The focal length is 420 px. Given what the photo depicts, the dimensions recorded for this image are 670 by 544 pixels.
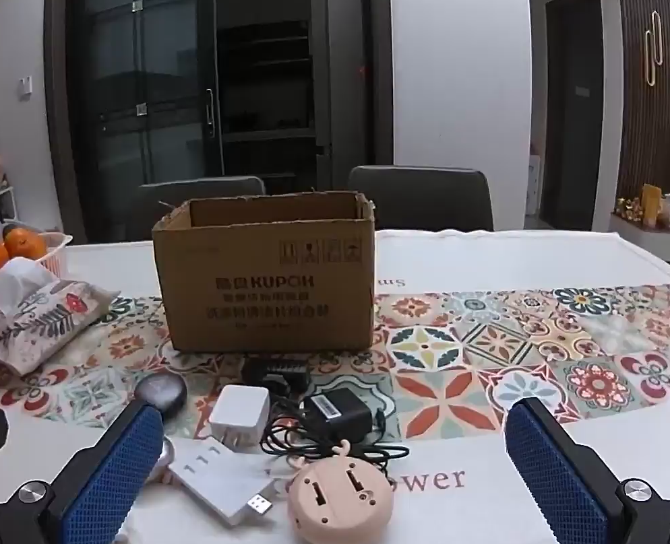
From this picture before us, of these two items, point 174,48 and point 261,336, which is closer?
point 261,336

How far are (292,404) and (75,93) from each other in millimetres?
1938

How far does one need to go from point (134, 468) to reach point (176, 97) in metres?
1.823

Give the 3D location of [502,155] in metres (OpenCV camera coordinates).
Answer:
(0.693, -0.487, 1.578)

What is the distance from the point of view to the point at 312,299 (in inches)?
16.70

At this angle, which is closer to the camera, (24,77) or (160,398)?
(160,398)

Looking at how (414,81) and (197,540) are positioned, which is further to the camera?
(414,81)

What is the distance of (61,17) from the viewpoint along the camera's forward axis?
1357mm

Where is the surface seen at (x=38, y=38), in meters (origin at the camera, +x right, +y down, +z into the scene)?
(-1.380, -1.109, 1.339)

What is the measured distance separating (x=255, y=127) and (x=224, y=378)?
9.767 feet

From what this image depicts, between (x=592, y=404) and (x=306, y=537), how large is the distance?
30.2 cm

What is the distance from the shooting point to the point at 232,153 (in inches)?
125.51

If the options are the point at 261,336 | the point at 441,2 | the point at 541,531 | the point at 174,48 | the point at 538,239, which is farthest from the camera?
the point at 174,48

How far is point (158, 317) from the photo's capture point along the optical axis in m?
0.540

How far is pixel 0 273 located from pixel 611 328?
798 millimetres

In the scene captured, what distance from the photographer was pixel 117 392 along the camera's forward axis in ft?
1.264

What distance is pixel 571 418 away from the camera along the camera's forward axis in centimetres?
33.0

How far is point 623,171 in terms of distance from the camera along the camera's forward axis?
228.3 centimetres

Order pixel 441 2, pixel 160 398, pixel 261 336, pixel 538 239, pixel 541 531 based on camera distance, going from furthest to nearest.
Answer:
pixel 441 2, pixel 538 239, pixel 261 336, pixel 160 398, pixel 541 531

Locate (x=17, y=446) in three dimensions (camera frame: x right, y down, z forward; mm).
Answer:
(-313, 169, 293)

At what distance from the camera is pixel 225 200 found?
52.2cm

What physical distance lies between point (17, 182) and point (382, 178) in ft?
5.943

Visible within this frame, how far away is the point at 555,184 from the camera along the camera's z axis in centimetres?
335.1
